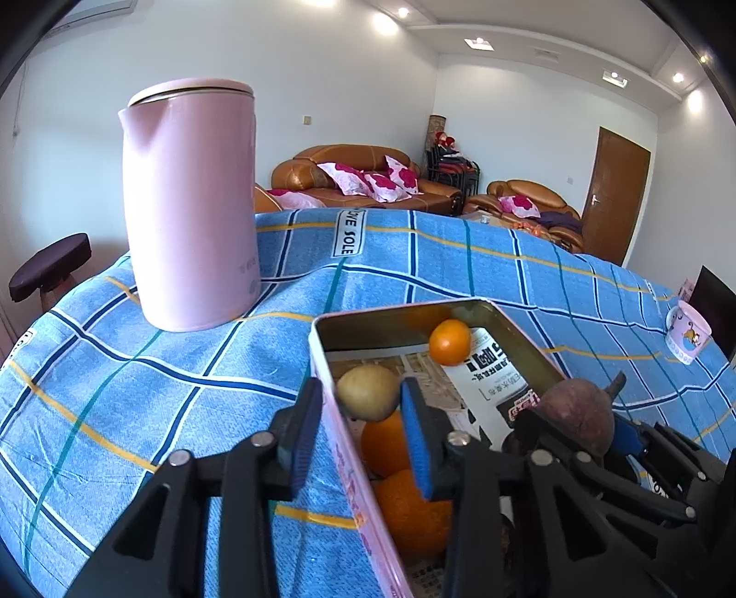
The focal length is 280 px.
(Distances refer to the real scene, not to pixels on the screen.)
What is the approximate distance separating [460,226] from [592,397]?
11.95 inches

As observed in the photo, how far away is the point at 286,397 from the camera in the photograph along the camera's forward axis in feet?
0.58

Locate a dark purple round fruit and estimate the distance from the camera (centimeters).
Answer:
(575, 405), 9.5 centimeters

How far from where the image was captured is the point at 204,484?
0.202 feet

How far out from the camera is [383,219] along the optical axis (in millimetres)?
346

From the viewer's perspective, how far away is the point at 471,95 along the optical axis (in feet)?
9.90

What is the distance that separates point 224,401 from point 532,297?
1.158 ft

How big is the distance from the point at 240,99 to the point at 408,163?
11.433ft

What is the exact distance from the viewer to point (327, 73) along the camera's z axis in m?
1.98

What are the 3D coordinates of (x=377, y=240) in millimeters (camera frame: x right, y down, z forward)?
(22, -90, 333)

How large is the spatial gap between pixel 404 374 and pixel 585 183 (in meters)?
4.34

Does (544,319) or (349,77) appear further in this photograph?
(349,77)

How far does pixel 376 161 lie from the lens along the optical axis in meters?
2.65

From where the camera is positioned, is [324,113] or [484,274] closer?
[484,274]

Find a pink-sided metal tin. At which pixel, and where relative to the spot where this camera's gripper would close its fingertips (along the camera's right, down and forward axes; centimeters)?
(405,311), offset (3.4, -3.7, 7.3)

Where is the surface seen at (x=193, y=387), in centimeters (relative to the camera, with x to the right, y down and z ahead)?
(-12.0, 5.2, 17.4)

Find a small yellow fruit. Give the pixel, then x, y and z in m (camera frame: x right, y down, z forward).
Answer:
[368,391], at (0.003, 0.030, 0.106)

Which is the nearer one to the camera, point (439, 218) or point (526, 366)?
point (526, 366)

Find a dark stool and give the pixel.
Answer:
(51,267)

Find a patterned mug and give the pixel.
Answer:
(688, 332)

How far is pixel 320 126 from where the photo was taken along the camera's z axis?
2275 millimetres

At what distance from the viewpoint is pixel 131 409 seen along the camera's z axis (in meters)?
0.14

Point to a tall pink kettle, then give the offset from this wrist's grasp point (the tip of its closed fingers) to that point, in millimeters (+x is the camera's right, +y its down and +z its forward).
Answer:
[193, 207], offset (-128, -118, 49)
